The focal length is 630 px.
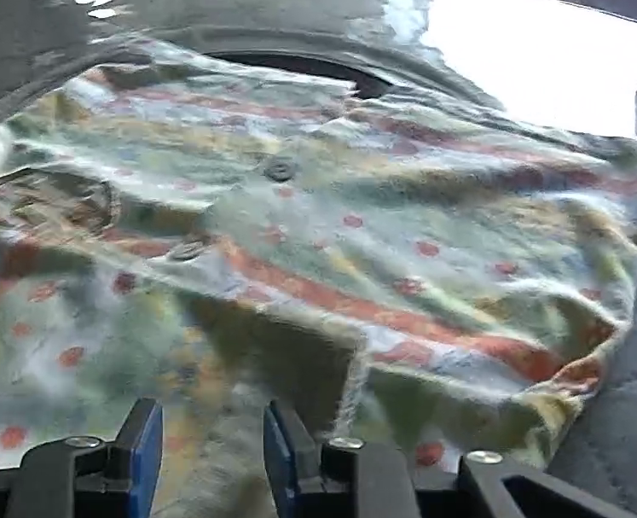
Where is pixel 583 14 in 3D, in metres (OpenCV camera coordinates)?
(0.238, -0.208, 0.491)

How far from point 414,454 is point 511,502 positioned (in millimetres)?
97

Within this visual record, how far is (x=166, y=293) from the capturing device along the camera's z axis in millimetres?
201

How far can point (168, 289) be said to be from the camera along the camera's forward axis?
0.663 feet

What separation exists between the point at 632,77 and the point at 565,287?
9.92 inches

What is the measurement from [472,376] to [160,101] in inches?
9.72

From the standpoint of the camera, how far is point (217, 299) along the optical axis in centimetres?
20.1

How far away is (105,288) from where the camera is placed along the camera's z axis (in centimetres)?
20.1

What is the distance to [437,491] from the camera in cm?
8.7

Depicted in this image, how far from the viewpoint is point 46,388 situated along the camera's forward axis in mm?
173

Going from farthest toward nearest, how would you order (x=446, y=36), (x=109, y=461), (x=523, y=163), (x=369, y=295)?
(x=446, y=36)
(x=523, y=163)
(x=369, y=295)
(x=109, y=461)

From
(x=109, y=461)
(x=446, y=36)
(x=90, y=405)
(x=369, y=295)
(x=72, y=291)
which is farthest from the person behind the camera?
(x=446, y=36)

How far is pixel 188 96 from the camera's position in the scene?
0.358 metres

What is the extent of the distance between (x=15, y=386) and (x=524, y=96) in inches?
12.59

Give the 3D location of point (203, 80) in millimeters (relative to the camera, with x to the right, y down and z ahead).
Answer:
(-68, -109, 372)

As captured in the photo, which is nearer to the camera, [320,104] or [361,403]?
[361,403]

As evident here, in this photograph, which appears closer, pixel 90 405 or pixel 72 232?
pixel 90 405

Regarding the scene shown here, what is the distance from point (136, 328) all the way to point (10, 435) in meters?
0.052

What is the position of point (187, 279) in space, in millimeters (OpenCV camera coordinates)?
(-44, 7, 212)

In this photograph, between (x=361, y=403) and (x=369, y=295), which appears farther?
(x=369, y=295)

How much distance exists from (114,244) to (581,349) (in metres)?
0.186

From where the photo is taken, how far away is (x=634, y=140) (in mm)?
311

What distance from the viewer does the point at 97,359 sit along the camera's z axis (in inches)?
7.13
